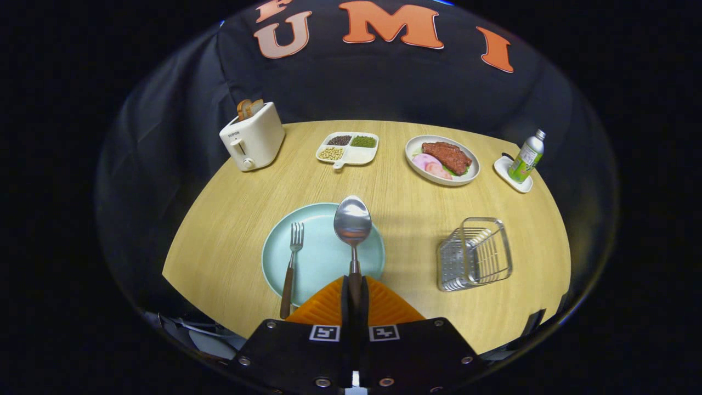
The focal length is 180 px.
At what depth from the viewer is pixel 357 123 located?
60.0 centimetres

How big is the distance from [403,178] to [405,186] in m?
0.029

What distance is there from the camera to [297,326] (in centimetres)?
6.3

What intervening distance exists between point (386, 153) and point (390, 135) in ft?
0.381

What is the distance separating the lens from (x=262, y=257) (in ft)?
0.829

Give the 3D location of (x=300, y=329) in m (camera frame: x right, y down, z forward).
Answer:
(-0.026, 0.067, 0.061)

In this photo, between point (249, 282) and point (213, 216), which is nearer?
point (249, 282)

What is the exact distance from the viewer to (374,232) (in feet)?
0.922

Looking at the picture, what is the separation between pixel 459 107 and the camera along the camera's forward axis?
1.721 ft

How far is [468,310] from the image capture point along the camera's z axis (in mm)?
192

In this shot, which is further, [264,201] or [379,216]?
[264,201]

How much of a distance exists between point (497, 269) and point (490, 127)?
0.688 m

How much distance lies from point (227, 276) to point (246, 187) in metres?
0.267

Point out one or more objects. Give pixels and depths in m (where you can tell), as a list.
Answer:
- wire cutlery holder (475, 254)
- spoon (352, 225)
- pale green plate (324, 254): 0.279 m
- fork (291, 263): 0.251 m
- toaster (253, 137): 0.370 m

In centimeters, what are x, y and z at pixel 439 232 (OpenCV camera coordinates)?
(15.0, 5.7, 29.7)

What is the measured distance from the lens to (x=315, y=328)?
63 mm

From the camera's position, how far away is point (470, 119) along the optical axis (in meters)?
0.550

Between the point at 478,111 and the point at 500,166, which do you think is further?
the point at 478,111
